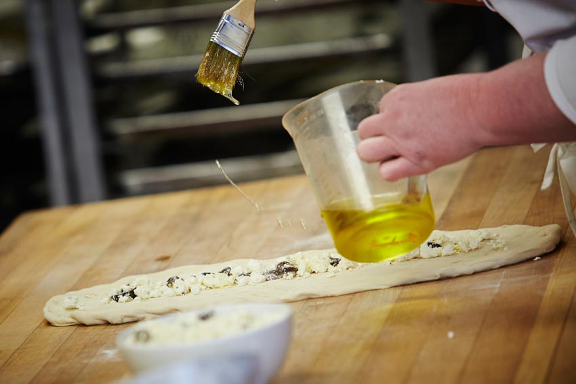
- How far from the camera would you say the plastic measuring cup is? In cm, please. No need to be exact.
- 95 centimeters.
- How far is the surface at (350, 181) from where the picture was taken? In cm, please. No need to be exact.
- 95 centimeters.
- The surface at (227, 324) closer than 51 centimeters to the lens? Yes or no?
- No.
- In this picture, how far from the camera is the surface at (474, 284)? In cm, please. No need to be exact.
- 102 centimeters.
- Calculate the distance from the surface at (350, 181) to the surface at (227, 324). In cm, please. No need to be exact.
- 19 centimeters.
